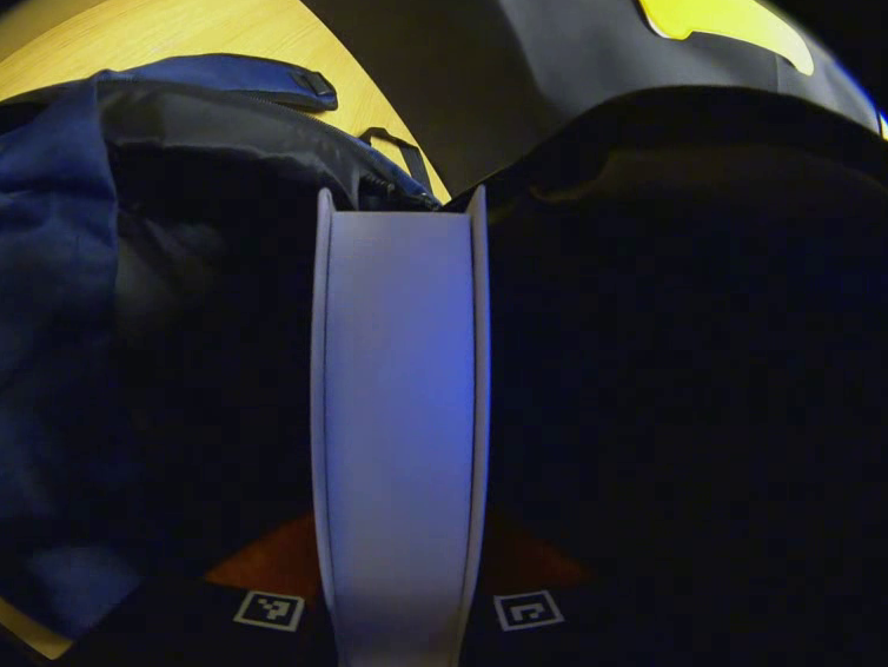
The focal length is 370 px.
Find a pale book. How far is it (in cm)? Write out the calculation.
Pixel: (401, 388)
Endpoints: (313, 443), (485, 443)
Size in pixels = 485 - 313 = 172 px
Actual size ≈ 4.0 cm
Distance from the camera = focal length × actual size / size in pixels = 370 × 4.0 / 172 = 8.6 cm
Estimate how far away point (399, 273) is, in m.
0.087
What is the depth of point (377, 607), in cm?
7.8
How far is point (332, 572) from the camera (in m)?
0.078
